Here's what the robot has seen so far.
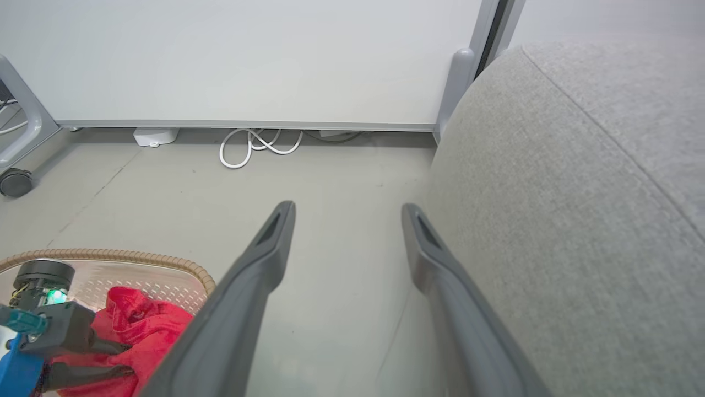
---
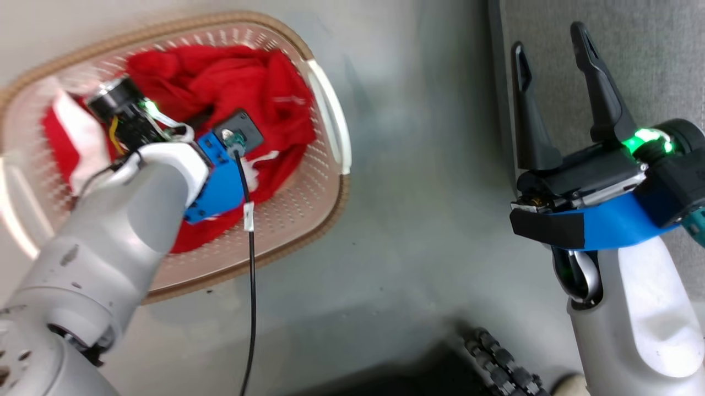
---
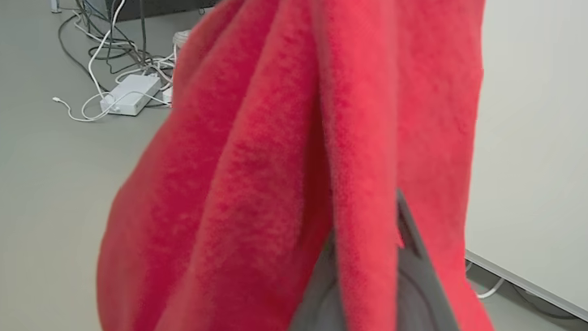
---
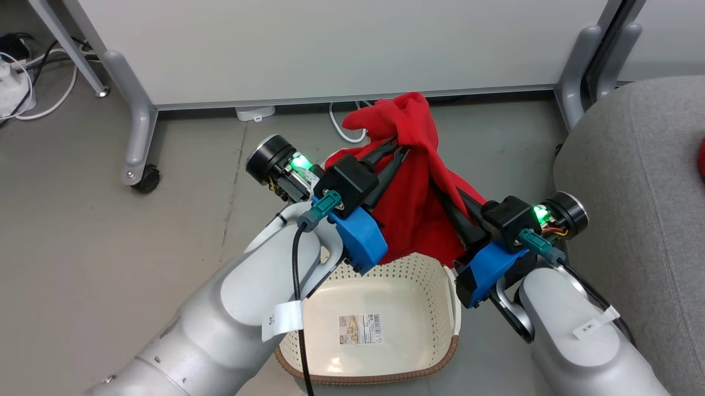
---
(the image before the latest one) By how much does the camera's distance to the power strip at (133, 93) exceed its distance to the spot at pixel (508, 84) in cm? The gap is 73.1 centimetres.
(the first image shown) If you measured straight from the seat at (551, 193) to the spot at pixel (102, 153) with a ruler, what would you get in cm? They're about 90.4 centimetres apart.
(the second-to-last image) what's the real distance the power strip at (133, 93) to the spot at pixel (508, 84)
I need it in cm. My estimate is 104.7 centimetres.
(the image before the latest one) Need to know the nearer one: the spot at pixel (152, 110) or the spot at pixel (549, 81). That would be the spot at pixel (549, 81).
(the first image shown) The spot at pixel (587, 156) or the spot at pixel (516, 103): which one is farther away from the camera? The spot at pixel (516, 103) is deeper.
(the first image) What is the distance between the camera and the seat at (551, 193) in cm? Close to 14.7 centimetres.
